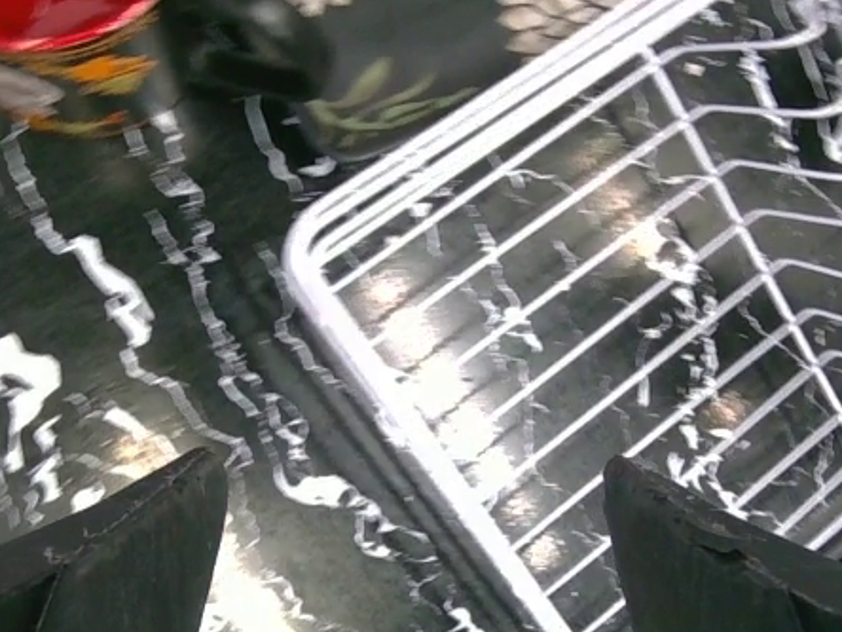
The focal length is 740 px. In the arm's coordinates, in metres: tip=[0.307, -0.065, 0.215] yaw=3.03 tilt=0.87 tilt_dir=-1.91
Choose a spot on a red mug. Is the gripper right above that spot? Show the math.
Red mug: at (48, 8)
Spot straight below the gripper: (307, 402)
Offset right in the picture: about -0.110 m
Offset up in the picture: about 0.165 m
Picture right, in the arm's axes = (cos(yaw), sin(yaw)) = (cos(3.03), sin(3.03)) = (-0.994, 0.111)
Picture up, in the arm's axes = (-sin(yaw), cos(yaw)) = (-0.111, -0.994)
Move = offset right * picture right + offset up * picture up = -0.110 * (-0.994, 0.111) + 0.165 * (-0.111, -0.994) = (0.091, -0.176) m
New position = tip + move = (0.307, -0.065) + (0.091, -0.176) = (0.398, -0.241) m
Distance to move = sqrt(0.091^2 + (-0.176)^2) = 0.198 m
Lined up (within 0.02 m)? 0.198 >= 0.02, so no
